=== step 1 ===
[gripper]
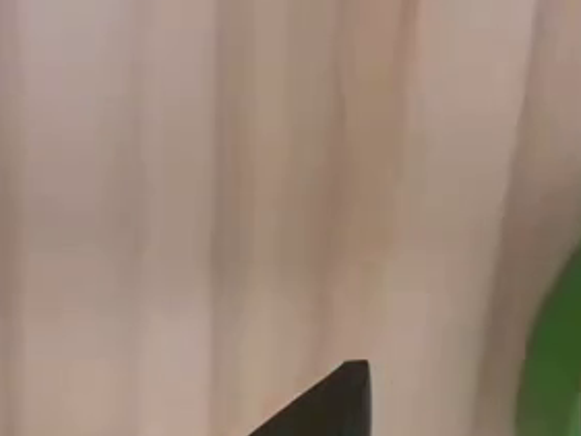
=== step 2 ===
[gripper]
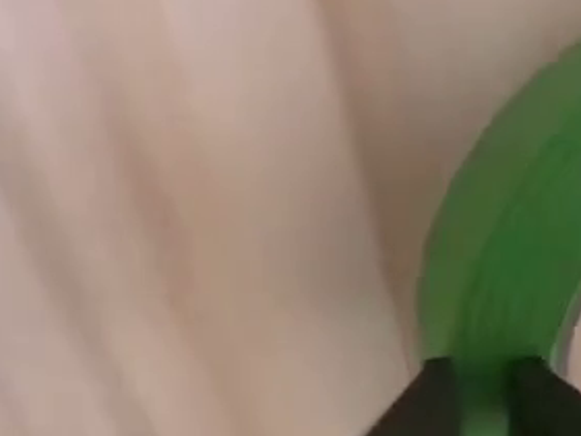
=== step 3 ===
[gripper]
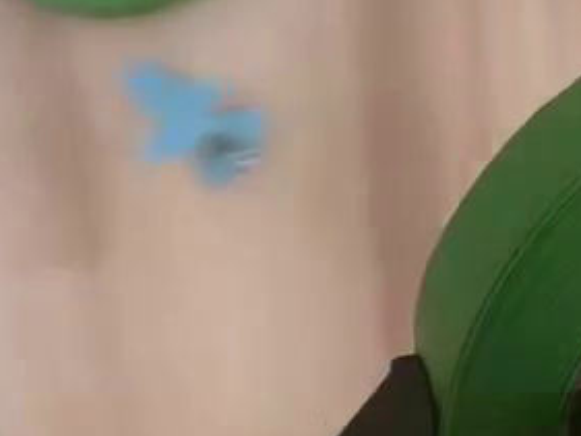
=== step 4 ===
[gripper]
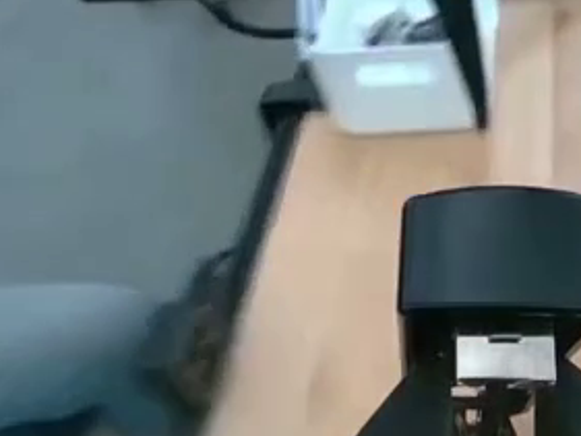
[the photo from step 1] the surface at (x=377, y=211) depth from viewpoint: 13.0 centimeters
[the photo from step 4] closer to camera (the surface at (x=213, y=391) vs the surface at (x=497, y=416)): the surface at (x=497, y=416)
